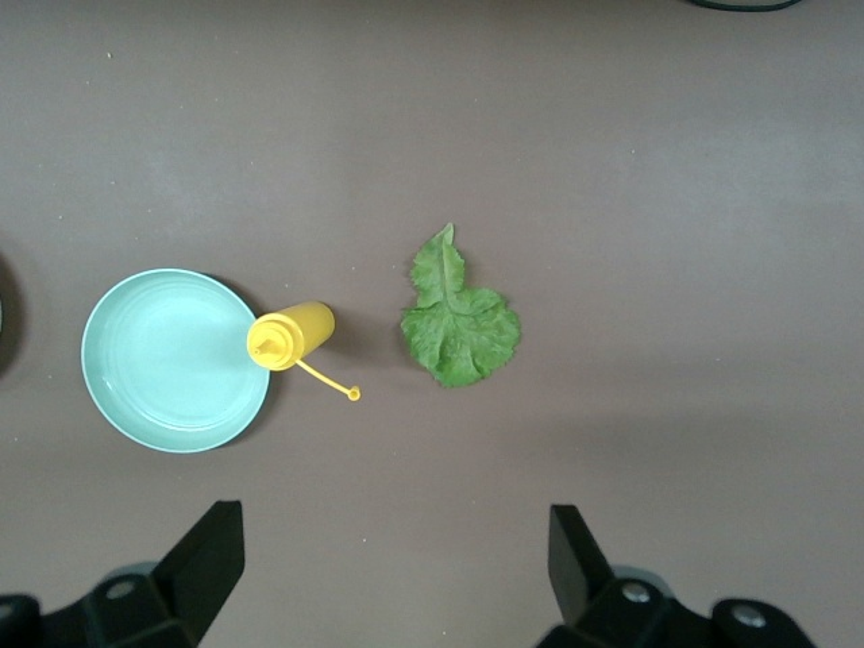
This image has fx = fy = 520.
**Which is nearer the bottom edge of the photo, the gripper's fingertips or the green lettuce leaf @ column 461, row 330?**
the gripper's fingertips

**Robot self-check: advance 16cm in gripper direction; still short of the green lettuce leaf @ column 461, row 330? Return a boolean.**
true

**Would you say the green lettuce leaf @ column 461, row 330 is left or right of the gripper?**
right

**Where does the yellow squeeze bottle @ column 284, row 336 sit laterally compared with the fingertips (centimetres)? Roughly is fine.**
left: 11cm

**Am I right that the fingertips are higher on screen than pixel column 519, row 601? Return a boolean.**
true

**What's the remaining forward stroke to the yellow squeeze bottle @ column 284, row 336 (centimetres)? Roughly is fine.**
26cm

